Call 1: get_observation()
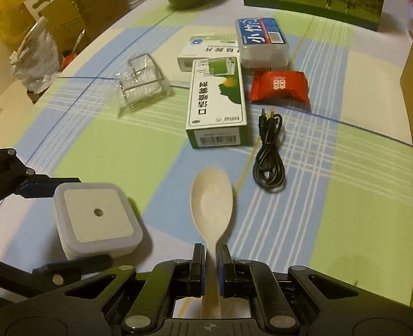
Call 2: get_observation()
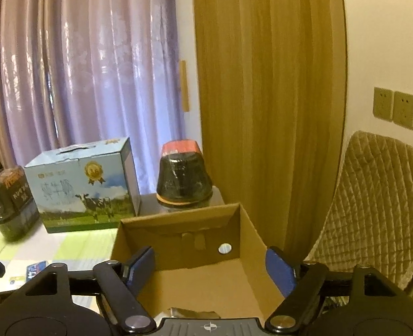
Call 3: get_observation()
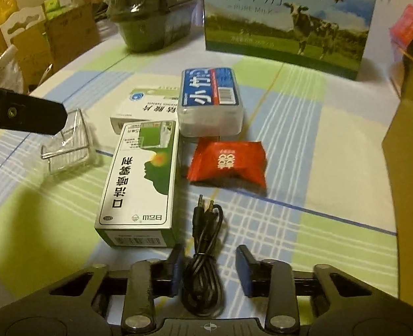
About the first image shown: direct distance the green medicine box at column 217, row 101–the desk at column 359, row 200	16.2 cm
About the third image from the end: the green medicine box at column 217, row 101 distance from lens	23.6 cm
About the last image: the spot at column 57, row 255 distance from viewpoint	17.0 cm
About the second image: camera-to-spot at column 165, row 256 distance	43.8 cm
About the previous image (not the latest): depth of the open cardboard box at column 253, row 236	36.0 cm
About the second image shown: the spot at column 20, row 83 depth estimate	121.0 cm
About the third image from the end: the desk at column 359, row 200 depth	18.7 cm
